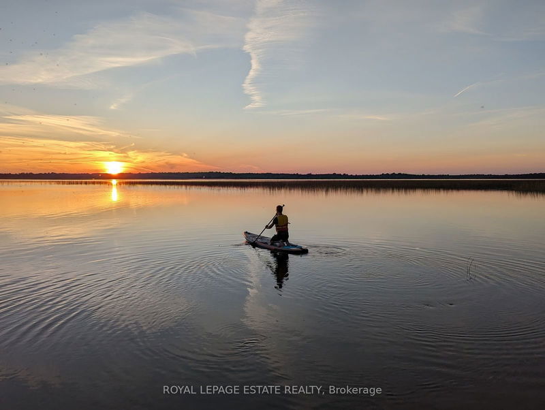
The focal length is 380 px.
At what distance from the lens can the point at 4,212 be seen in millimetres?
35438

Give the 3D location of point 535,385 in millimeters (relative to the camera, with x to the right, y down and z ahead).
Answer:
(4557, 3119, 6605)

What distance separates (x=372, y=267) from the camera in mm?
15156

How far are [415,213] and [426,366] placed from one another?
2877 centimetres

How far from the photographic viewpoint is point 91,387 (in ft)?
22.1

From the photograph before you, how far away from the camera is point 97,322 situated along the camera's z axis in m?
9.53

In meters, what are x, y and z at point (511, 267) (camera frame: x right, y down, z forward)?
(9.32, 2.46, 14.89)

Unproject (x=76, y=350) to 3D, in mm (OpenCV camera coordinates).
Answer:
(-4154, 3085, 8094)

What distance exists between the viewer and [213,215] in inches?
1344

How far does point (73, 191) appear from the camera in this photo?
72938 mm

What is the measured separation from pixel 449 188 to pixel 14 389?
8305 cm

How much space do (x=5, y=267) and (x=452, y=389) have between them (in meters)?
16.2

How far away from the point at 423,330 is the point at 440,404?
2911 millimetres

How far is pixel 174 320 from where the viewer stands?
9.73 metres

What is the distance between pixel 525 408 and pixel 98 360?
25.1ft

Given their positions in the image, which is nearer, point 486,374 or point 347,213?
point 486,374

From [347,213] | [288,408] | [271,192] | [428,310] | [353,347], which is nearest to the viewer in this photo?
[288,408]

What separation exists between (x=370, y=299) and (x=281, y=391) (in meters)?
5.32

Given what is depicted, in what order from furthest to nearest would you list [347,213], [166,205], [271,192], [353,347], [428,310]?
1. [271,192]
2. [166,205]
3. [347,213]
4. [428,310]
5. [353,347]

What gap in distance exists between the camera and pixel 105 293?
1185cm

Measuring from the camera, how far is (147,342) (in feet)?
27.7

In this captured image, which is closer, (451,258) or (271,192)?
(451,258)

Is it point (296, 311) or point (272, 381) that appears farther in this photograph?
point (296, 311)
